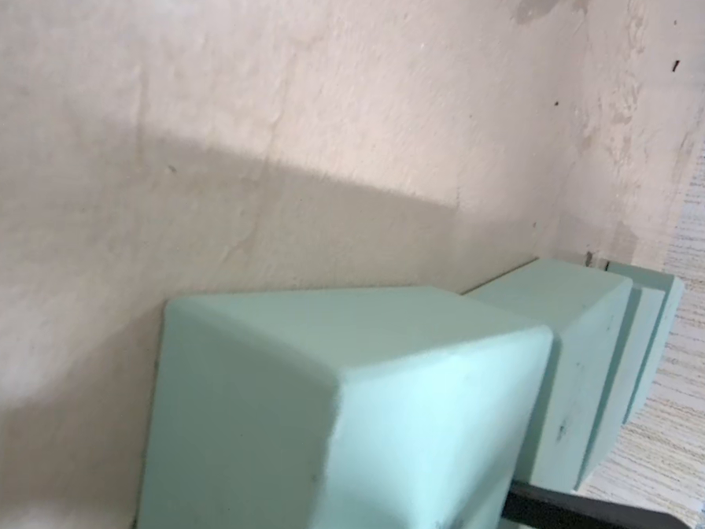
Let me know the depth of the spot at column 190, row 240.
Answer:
8.2 centimeters
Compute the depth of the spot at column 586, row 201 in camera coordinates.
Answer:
27.8 centimeters
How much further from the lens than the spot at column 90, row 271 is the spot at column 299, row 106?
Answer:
2.7 centimeters
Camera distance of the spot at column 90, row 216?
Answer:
6.8 centimeters
